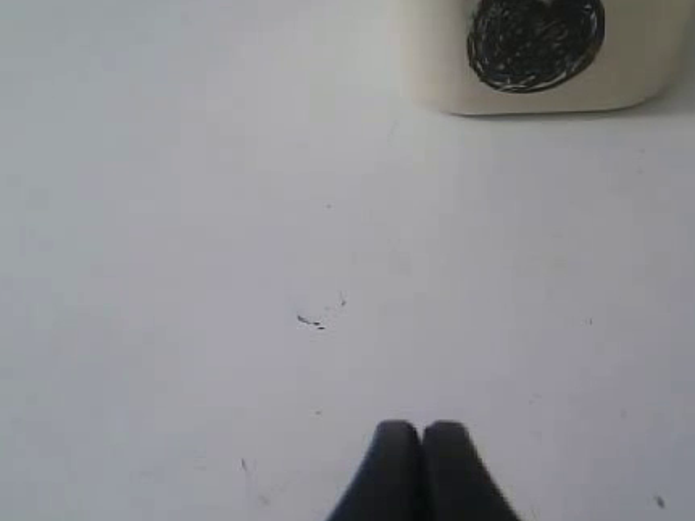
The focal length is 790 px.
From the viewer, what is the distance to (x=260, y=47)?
483 mm

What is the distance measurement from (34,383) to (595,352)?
202 millimetres

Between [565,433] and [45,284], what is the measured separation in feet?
0.711

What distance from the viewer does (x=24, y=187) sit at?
396 millimetres

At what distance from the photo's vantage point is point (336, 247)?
0.339 metres

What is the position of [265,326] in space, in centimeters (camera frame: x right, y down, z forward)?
(-3.1, 2.5, 30.7)

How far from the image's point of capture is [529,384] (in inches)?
10.64

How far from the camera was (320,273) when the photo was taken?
0.327m

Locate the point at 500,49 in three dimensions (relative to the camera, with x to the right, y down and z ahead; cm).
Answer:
(7.1, -9.8, 36.6)

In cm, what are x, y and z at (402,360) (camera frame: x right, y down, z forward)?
(2.0, 3.6, 28.6)

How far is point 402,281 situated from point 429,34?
126 millimetres

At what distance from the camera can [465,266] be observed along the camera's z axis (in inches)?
12.66

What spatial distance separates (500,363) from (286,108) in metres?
0.210

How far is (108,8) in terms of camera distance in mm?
542

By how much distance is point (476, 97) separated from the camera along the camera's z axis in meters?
0.390

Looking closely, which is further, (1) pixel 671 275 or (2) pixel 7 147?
(2) pixel 7 147

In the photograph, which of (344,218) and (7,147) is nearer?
(344,218)

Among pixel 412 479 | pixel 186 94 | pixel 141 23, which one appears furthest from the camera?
pixel 141 23

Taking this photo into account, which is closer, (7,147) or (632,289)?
(632,289)

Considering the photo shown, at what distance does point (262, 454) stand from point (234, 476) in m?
0.011

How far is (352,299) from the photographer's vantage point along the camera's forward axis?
31.3cm

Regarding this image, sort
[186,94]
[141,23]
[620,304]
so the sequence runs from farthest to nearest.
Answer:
1. [141,23]
2. [186,94]
3. [620,304]

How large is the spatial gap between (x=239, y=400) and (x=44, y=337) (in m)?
0.087
